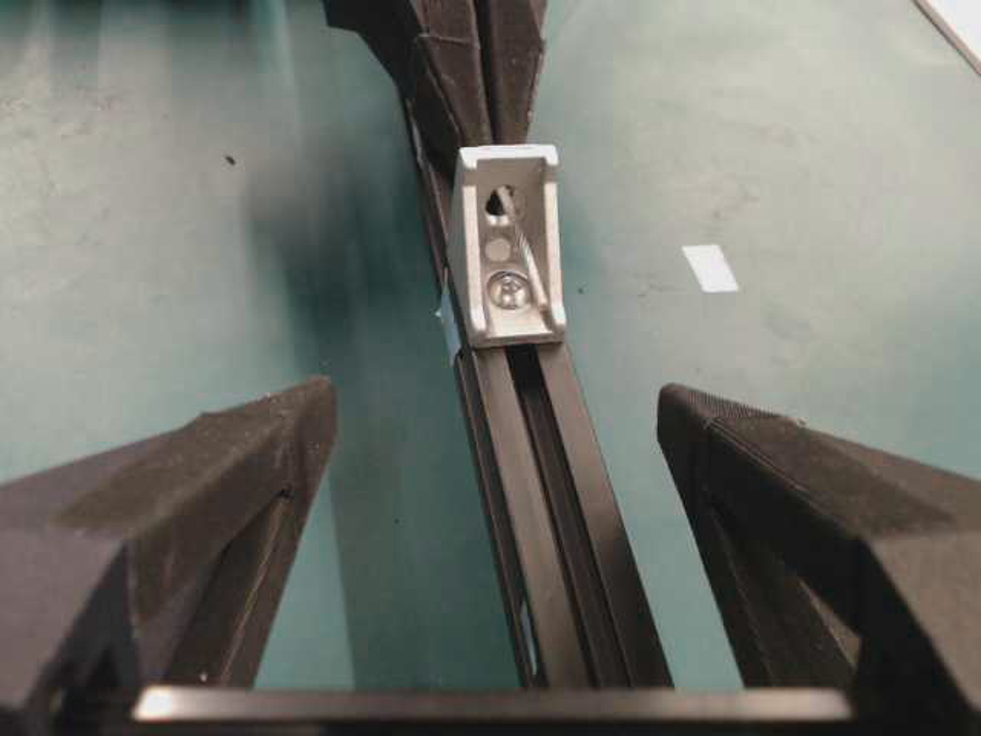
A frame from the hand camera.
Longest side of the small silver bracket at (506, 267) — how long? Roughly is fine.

Around 4 centimeters.

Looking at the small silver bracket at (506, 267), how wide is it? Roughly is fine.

Around 2 centimeters.

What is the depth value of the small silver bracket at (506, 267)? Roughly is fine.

Around 20 centimeters.

